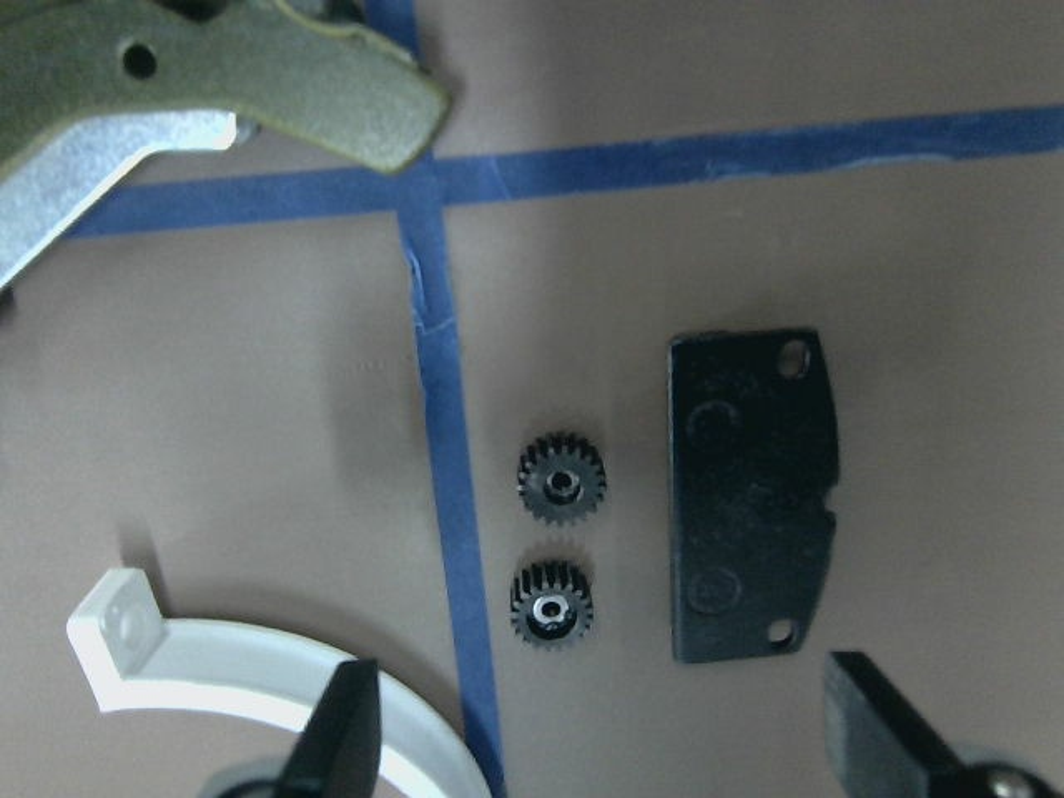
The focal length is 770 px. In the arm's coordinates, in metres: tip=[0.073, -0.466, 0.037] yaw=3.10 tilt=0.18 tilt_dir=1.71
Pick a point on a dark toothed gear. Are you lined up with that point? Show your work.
Dark toothed gear: pixel (559, 469)
Where the gripper would land: (578, 572)
Gap right in the picture ≈ -0.004 m
Gap up in the picture ≈ 0.033 m
Picture right, in the arm's axes = (cos(yaw), sin(yaw)) = (cos(3.10), sin(3.10)) = (-0.999, 0.042)
Picture up, in the arm's axes = (-sin(yaw), cos(yaw)) = (-0.042, -0.999)
Move = gap right × picture right + gap up × picture up = -0.004 × (-0.999, 0.042) + 0.033 × (-0.042, -0.999) = (0.003, -0.033) m
Goal = tip + move = (0.073, -0.466) + (0.003, -0.033) = (0.076, -0.499) m
Length of the move = √(0.003² + (-0.033)²) = 0.033 m
Lined up (within 0.02 m)? 0.033 ≥ 0.02, so no
